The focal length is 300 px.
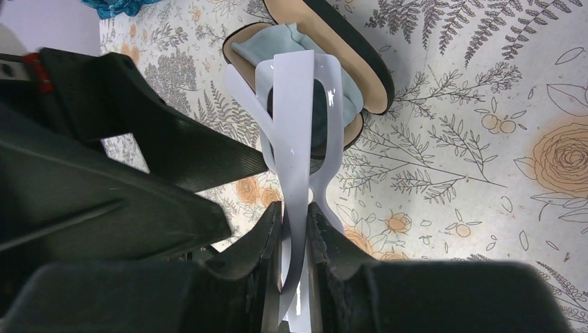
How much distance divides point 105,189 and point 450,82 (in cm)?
20.9

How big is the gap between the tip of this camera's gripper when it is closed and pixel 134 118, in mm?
120

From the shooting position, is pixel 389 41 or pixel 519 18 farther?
pixel 389 41

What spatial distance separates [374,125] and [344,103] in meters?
0.03

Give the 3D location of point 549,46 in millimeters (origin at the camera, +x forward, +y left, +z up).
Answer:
(168, -143, 70)

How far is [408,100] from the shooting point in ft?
0.73

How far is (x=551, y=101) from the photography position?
0.17 m

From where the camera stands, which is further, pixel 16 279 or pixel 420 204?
pixel 420 204

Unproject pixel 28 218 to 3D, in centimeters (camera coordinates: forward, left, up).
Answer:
(9.9, 9.0, -1.6)

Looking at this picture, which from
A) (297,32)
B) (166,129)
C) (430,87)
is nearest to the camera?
(166,129)

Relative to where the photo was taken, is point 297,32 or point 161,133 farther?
point 297,32

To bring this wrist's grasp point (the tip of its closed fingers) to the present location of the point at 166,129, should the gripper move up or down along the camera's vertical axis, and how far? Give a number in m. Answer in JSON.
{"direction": "up", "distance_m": 0.044}

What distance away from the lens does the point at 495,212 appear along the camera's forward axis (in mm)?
197

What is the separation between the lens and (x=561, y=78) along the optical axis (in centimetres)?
16.7

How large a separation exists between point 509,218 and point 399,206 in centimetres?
7.3

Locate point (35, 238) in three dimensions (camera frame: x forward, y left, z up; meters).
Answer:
(0.101, 0.089, -0.023)

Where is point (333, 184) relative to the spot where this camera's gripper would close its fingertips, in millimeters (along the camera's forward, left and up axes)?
(129, -34, 5)

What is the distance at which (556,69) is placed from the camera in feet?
0.55

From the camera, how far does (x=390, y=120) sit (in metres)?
0.23

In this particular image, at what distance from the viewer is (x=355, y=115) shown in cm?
23.8

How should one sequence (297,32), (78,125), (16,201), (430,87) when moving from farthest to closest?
1. (297,32)
2. (430,87)
3. (78,125)
4. (16,201)

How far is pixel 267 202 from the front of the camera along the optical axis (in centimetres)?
33.7

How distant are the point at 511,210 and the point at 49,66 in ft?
0.91

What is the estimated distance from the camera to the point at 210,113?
1.254ft

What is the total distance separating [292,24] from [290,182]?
0.591ft

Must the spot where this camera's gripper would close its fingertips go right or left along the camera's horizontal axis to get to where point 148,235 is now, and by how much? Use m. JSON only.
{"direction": "left", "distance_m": 0.050}
